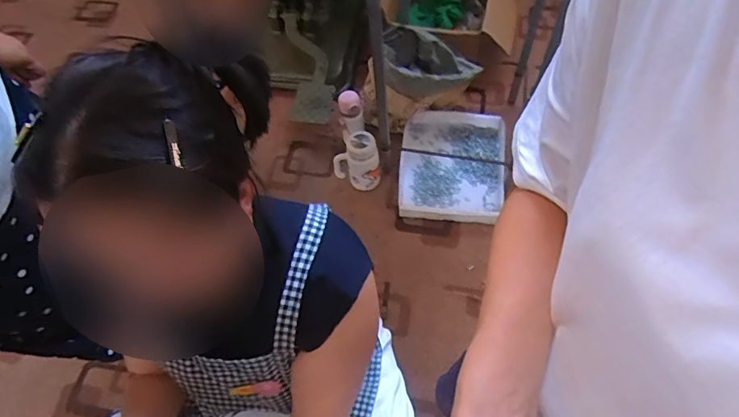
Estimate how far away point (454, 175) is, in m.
1.46
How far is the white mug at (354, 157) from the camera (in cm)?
147.6
